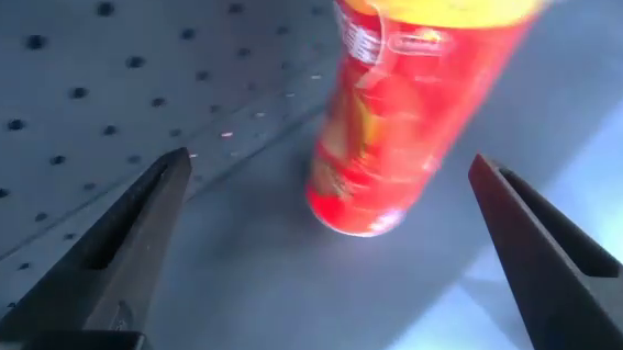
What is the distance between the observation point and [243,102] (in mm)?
209

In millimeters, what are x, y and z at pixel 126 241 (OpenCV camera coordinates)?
(-42, 15, 82)

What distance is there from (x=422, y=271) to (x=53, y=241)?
208 millimetres

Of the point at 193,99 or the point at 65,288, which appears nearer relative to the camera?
the point at 65,288

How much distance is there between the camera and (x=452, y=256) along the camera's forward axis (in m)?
0.232

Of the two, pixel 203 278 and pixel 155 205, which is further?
pixel 203 278

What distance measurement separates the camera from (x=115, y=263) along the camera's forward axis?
0.076 m

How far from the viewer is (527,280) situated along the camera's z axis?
0.092 m

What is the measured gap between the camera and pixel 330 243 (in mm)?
233

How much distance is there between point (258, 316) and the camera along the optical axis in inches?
8.22

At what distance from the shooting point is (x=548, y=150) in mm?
276

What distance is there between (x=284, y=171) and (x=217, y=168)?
4.7 cm

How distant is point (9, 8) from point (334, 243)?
18.9cm

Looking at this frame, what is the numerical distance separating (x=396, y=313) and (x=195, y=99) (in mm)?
163

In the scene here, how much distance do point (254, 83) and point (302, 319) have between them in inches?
5.40

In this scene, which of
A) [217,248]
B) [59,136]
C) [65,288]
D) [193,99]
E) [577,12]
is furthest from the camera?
[577,12]

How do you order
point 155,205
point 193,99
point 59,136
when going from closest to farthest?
point 155,205 → point 59,136 → point 193,99

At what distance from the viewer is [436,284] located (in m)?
0.222

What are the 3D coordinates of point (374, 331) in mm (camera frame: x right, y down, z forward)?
(36, 90, 207)

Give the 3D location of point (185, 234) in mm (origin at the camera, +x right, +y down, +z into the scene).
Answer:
(-82, 39, 232)

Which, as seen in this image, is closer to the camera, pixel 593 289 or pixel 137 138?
pixel 593 289

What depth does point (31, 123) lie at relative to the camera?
0.131 m
